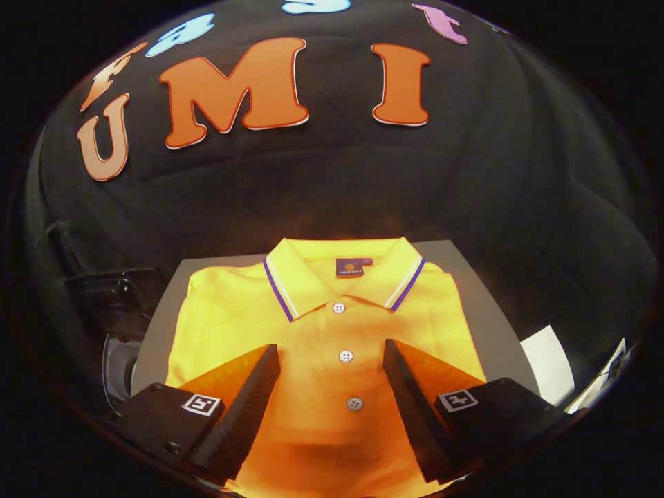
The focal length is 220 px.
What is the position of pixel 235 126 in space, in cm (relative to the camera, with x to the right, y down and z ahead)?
(-27.5, -40.2, 49.9)

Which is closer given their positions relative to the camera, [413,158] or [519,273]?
[413,158]

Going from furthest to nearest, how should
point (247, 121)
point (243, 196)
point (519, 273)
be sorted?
1. point (519, 273)
2. point (243, 196)
3. point (247, 121)

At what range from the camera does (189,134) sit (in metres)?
0.47

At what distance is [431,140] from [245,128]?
22.26 inches

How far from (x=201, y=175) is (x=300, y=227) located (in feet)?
1.27

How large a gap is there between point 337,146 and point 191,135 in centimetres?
45.2

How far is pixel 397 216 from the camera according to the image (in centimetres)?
73.9

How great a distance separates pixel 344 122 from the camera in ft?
1.77

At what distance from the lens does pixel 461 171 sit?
0.65m

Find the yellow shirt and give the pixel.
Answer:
[326,346]

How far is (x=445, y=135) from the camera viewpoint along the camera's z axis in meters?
0.57

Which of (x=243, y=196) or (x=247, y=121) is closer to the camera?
(x=247, y=121)

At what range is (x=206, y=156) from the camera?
536 millimetres

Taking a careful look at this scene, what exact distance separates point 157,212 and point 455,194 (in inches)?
42.68

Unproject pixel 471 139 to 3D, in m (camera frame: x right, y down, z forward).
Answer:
(0.487, -0.444, 0.569)

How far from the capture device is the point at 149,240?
26.01 inches

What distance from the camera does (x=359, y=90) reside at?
18.57 inches
